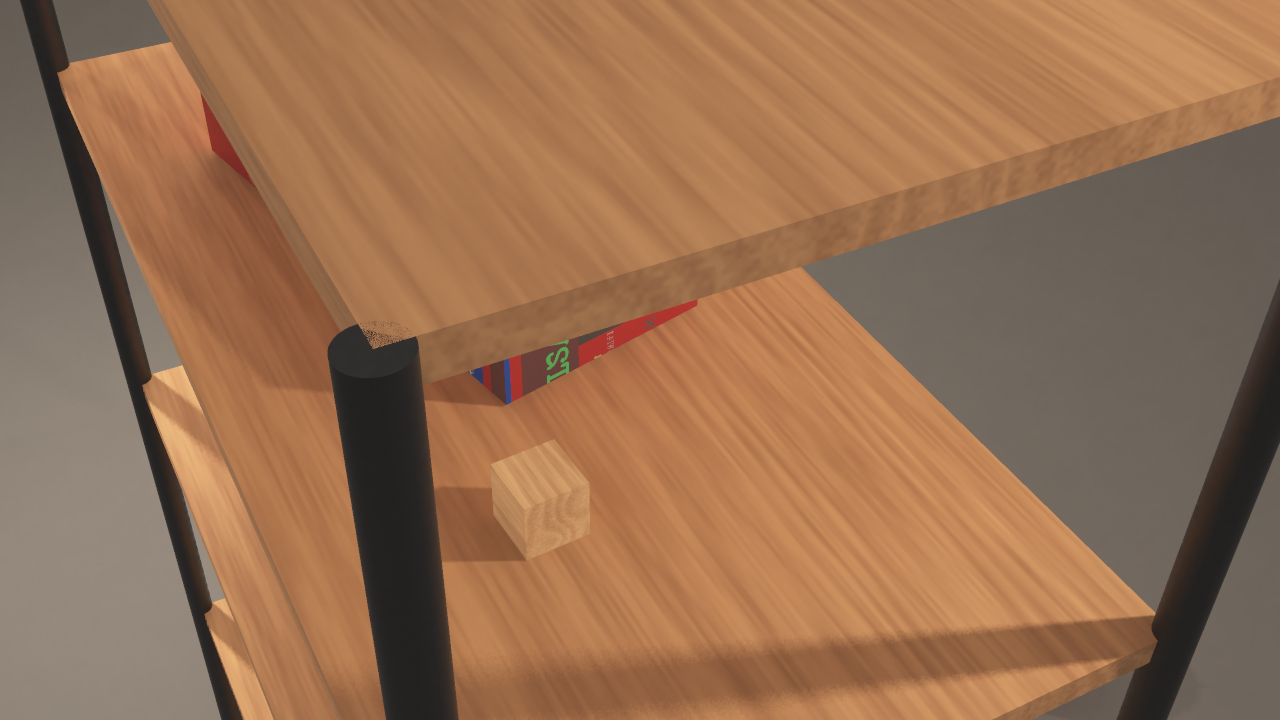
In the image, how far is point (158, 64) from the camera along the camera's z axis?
59.3 centimetres

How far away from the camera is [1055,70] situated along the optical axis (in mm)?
253

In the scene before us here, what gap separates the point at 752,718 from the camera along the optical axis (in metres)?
0.349

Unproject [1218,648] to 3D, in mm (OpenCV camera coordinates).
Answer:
(407, 203, 1017)

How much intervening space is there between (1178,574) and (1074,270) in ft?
3.454

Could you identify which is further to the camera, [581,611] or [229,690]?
[229,690]

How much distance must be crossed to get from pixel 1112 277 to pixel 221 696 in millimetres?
897

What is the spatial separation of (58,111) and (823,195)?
468mm

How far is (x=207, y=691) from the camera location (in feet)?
3.202

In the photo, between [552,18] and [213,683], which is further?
[213,683]

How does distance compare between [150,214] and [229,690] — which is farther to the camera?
[229,690]

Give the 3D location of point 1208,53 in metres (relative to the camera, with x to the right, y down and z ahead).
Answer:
(0.102, -0.055, 0.259)

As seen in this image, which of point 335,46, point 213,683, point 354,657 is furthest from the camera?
point 213,683

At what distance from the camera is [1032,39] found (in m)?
0.262

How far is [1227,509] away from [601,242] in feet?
0.640

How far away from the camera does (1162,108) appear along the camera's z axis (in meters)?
0.244

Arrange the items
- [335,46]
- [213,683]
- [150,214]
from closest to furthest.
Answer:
[335,46] < [150,214] < [213,683]

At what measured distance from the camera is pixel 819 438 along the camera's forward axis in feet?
1.397

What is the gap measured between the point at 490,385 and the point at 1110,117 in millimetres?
237

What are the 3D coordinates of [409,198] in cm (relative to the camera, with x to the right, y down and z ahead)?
(-3.5, -2.4, 21.9)

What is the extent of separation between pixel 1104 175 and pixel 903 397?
3.741 ft

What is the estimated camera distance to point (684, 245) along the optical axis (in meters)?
0.211

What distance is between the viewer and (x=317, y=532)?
394 millimetres
